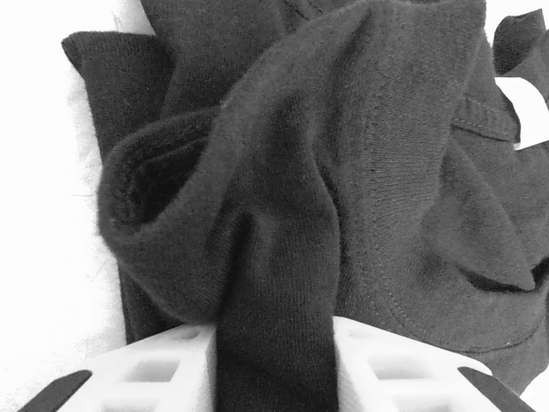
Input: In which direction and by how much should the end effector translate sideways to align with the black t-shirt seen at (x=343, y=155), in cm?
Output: right by 1.8 centimeters
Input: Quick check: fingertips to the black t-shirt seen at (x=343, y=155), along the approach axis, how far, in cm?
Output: 1.4 centimeters
